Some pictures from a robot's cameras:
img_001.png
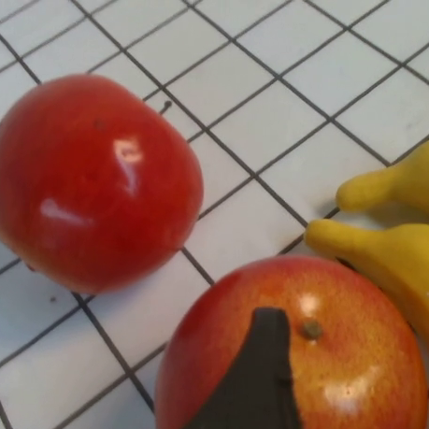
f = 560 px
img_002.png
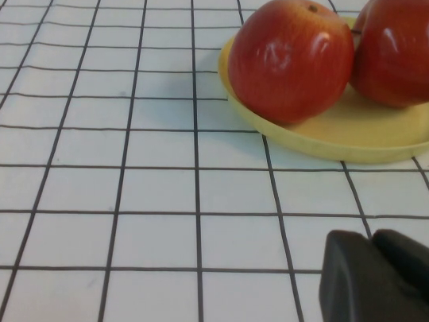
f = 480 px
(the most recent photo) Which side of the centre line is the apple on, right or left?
right
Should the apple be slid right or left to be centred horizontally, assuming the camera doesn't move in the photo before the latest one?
right
